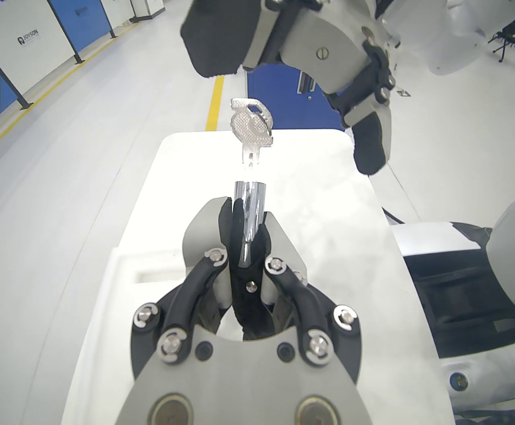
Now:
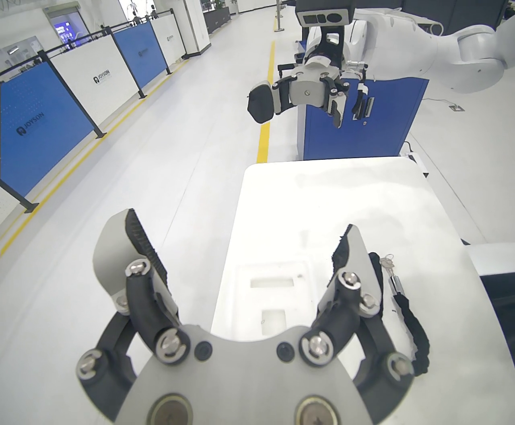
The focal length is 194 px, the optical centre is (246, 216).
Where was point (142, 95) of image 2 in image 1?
[79, 60]
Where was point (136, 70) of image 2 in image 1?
[71, 31]
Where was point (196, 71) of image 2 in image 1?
[144, 36]
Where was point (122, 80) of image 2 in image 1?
[53, 42]
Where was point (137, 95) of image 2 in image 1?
[73, 59]
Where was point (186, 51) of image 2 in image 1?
[135, 14]
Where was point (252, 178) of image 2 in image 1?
[169, 148]
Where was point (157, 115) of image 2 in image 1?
[93, 82]
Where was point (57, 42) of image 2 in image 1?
out of view
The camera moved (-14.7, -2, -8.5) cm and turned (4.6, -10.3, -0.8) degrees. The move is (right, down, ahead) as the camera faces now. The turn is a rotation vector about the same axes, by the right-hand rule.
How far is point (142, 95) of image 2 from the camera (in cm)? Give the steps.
In image 1: (79, 60)
Lens distortion: too large to triangulate
Depth ≈ 357.4 cm
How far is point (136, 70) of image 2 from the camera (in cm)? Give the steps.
In image 1: (71, 31)
Lens distortion: too large to triangulate
Depth ≈ 342.1 cm
